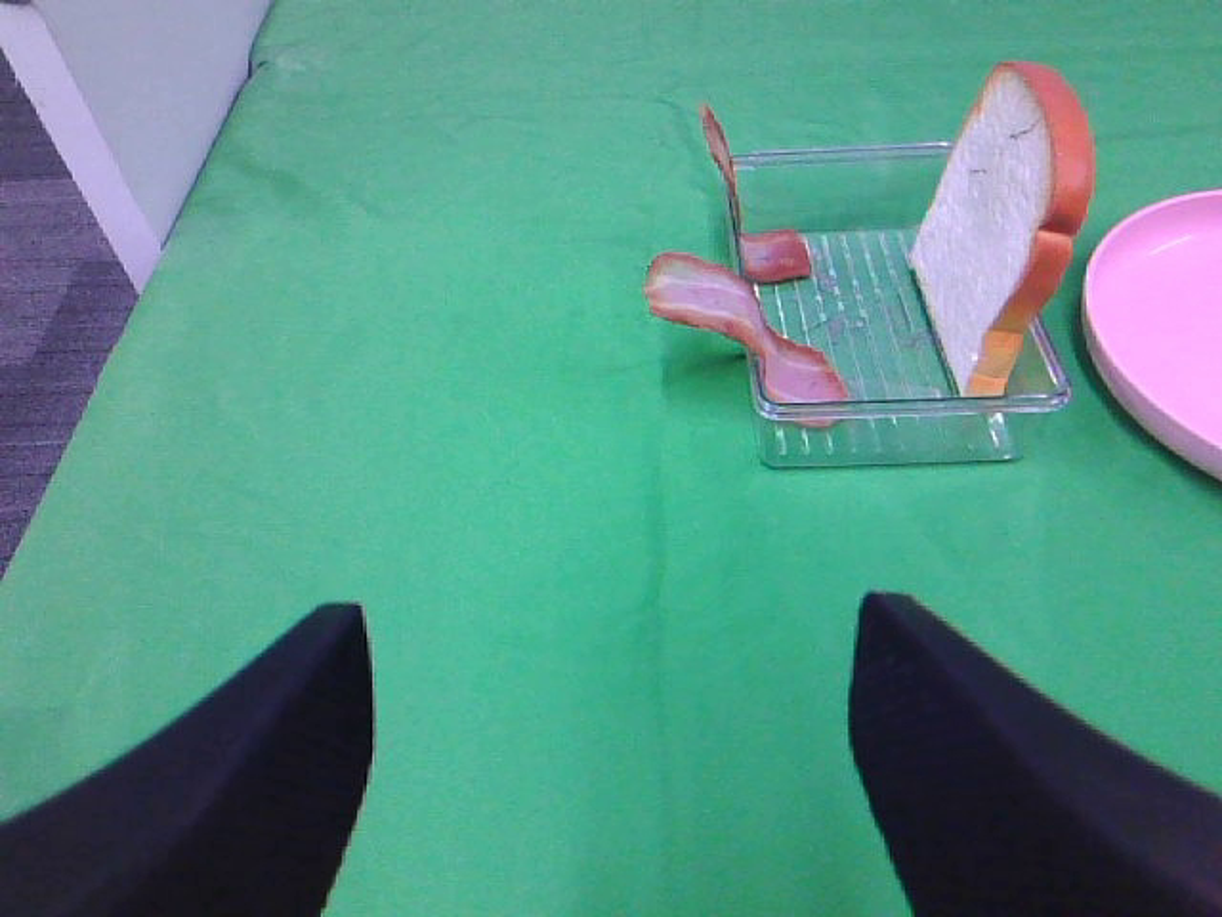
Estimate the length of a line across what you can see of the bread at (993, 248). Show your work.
Physical span ≈ 13.6 cm
Edges: (947, 359), (1063, 81)
Span in pixels = √((1063 - 947)² + (359 - 81)²) = 301 px
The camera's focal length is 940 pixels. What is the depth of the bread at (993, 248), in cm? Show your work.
Depth = focal length × physical span / span in pixels = 940 × 13.6 / 301 = 42.5 cm
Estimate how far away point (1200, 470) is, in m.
0.432
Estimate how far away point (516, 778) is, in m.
0.352
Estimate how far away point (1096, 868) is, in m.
0.067
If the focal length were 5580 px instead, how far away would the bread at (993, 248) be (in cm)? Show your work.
Depth = focal length × physical span / span in pixels = 5580 × 13.6 / 301 = 252.1 cm
